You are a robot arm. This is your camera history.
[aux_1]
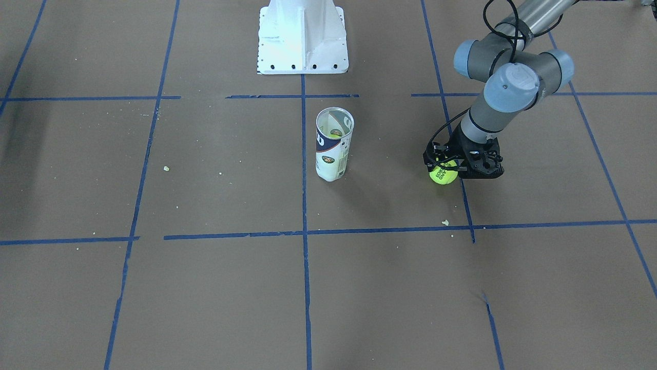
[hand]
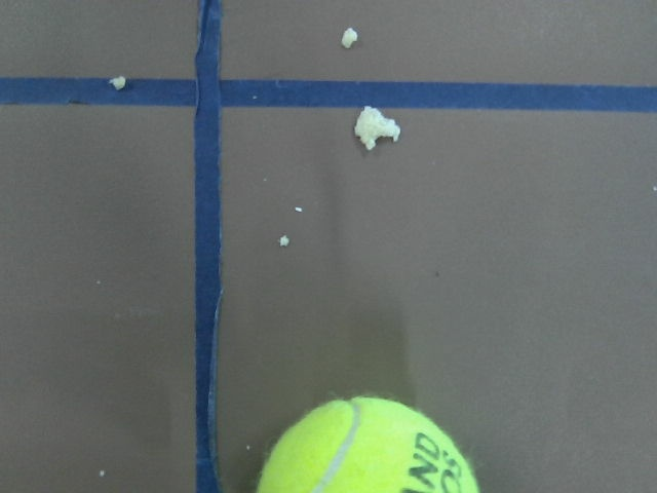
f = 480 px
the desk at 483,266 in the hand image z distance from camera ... 7.2 in
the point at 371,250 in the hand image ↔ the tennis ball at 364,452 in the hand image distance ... 2.9 in
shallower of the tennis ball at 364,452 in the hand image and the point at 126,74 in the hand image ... the tennis ball at 364,452 in the hand image
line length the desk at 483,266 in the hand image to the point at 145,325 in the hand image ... 5.1 in
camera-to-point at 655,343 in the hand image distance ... 7.3 in
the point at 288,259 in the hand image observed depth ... 7.1 in
